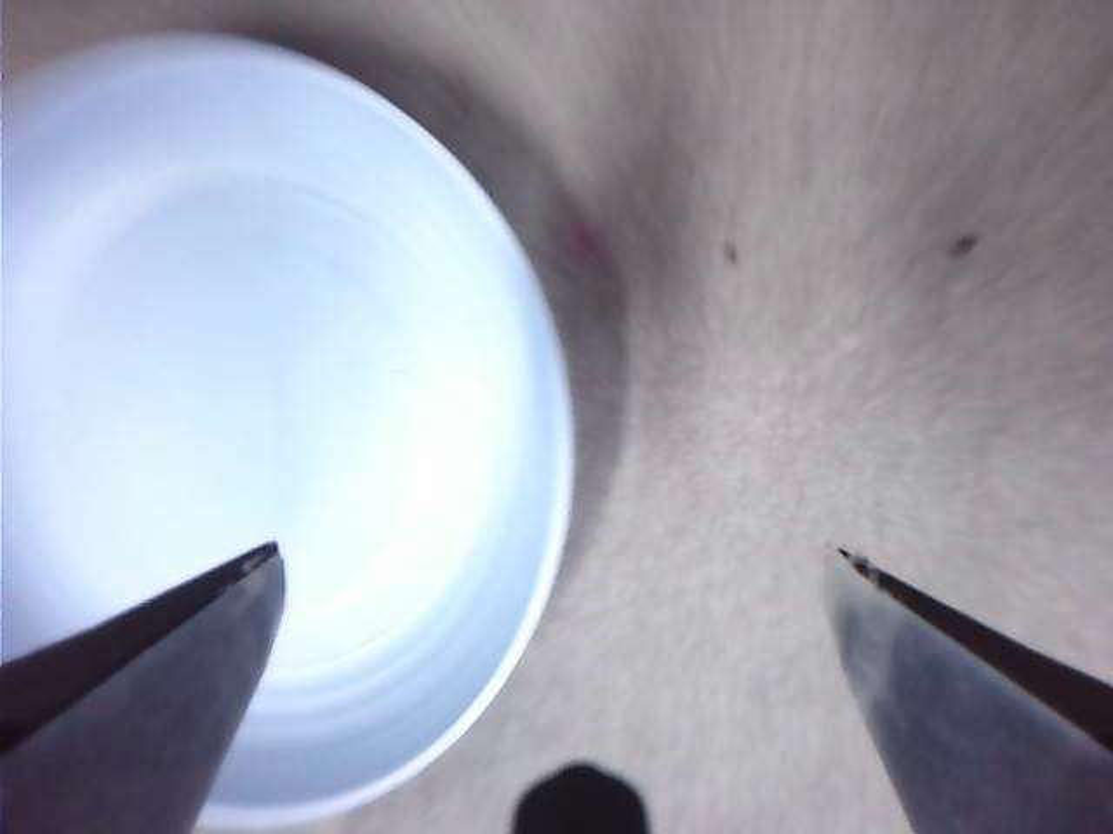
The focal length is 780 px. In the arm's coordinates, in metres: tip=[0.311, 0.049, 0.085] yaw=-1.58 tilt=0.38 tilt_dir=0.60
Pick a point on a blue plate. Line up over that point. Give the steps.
Blue plate: pixel (261, 419)
Spot straight below the gripper: (631, 496)
Offset right in the image ≈ -0.106 m
Offset up in the image ≈ 0.017 m
Image right, in the arm's axes = (cos(yaw), sin(yaw)) = (cos(-1.58), sin(-1.58)) = (-0.009, -1.000)
Image up, in the arm's axes = (-sin(yaw), cos(yaw)) = (1.000, -0.009)
Move = offset right · image right + offset up · image up = -0.106 · (-0.009, -1.000) + 0.017 · (1.000, -0.009) = (0.018, 0.106) m
New position = tip + move = (0.311, 0.049) + (0.018, 0.106) = (0.329, 0.155) m
Length of the move = √(0.018² + 0.106²) = 0.108 m
Already lined up (within 0.02 m)? 0.108 ≥ 0.02, so no
